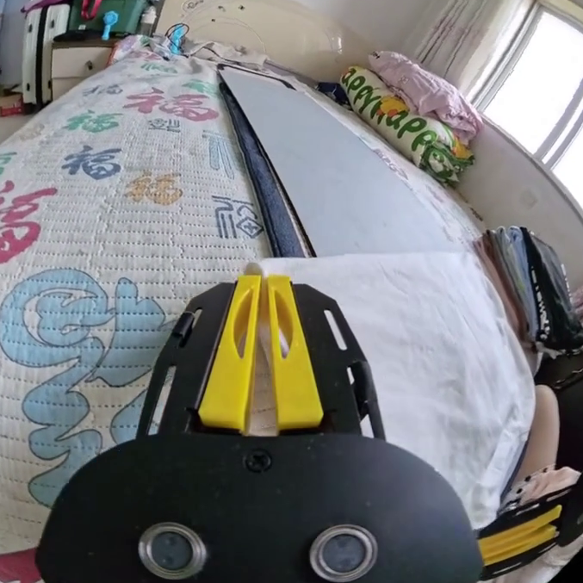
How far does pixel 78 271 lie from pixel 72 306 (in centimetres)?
4.7

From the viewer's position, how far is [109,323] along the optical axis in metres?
0.21

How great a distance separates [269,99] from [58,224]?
1.03 metres

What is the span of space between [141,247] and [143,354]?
14.3cm

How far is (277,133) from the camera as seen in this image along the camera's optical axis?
2.049 feet

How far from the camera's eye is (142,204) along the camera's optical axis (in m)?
0.30

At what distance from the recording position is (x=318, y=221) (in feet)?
1.41

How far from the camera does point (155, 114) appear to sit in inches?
18.85

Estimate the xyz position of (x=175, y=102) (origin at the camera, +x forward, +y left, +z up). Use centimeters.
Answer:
(57.1, 36.4, 61.2)

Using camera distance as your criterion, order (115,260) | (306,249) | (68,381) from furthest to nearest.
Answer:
(306,249)
(115,260)
(68,381)

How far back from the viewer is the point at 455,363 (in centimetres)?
35.9

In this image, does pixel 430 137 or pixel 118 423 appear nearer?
pixel 118 423

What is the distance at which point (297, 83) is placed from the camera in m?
1.70

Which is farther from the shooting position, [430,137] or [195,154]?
[430,137]

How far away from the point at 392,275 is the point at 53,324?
48.6cm

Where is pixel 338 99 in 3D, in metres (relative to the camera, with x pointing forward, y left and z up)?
(1.942, -0.524, 1.900)

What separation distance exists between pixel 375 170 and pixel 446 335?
0.65 metres

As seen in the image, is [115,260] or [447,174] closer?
[115,260]

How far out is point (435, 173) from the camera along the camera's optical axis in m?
1.71

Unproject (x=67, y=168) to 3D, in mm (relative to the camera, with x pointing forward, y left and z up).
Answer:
(272, 393, 213)

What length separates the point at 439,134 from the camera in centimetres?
141.5

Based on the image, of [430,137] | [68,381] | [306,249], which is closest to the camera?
[68,381]

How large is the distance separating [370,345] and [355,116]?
222.2 cm
